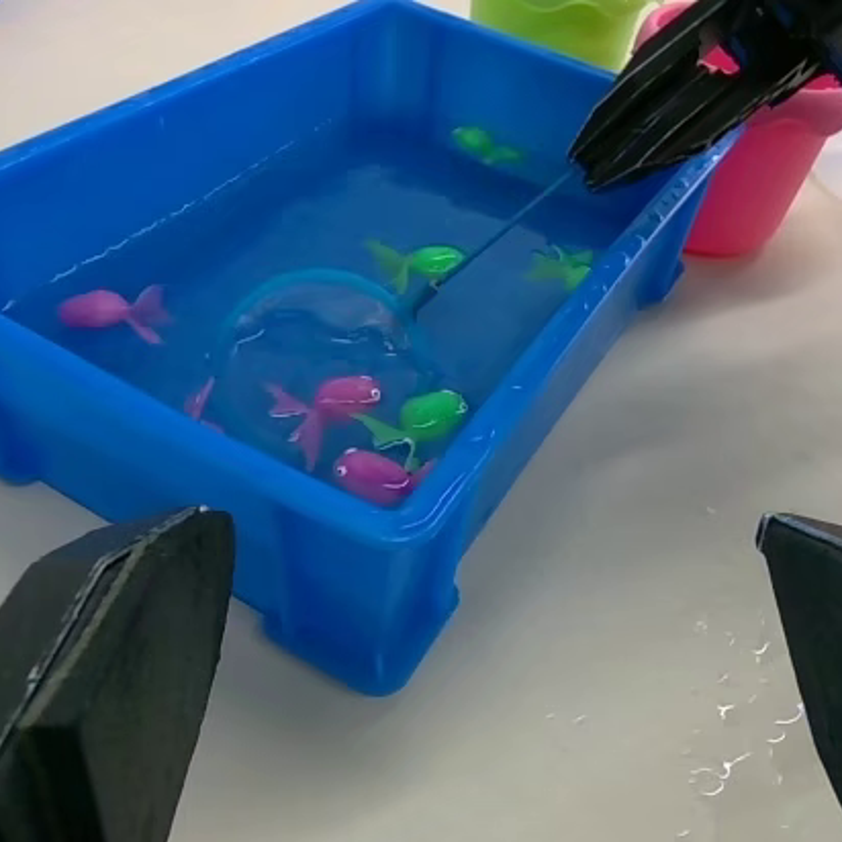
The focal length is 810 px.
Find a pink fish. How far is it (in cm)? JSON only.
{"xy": [90, 311], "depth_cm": 28.0}
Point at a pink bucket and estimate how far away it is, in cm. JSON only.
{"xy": [802, 133], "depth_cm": 35.9}
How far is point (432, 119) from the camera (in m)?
0.41
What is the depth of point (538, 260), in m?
0.36
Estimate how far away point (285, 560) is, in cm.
20.1
